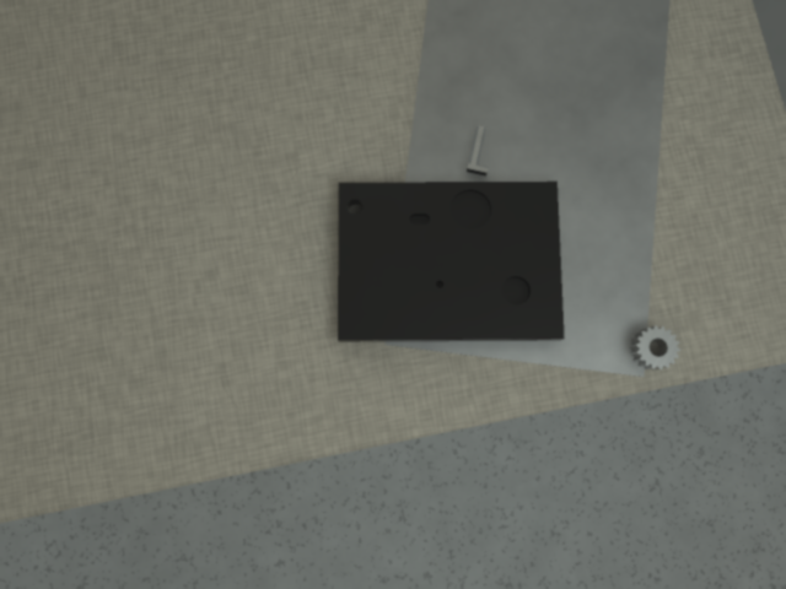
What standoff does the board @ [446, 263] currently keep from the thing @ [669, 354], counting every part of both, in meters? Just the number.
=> 0.05
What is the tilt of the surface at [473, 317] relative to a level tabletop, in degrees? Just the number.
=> 0
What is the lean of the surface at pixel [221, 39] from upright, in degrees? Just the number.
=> 90
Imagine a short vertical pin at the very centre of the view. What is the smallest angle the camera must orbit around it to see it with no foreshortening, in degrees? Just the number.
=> 81
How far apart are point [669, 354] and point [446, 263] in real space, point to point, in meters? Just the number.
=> 0.18
